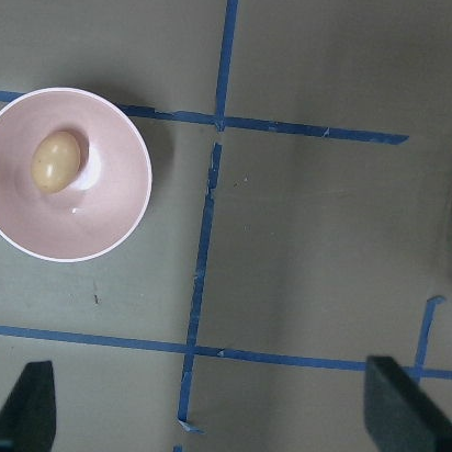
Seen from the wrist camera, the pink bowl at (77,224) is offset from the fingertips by 98 millimeters to the left.
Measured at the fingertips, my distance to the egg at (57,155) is 338 millimeters.
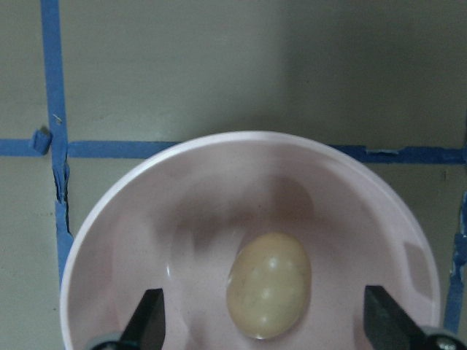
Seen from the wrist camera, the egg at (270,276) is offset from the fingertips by 5 millimeters to the right.
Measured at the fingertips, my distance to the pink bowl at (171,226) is 62 millimeters.
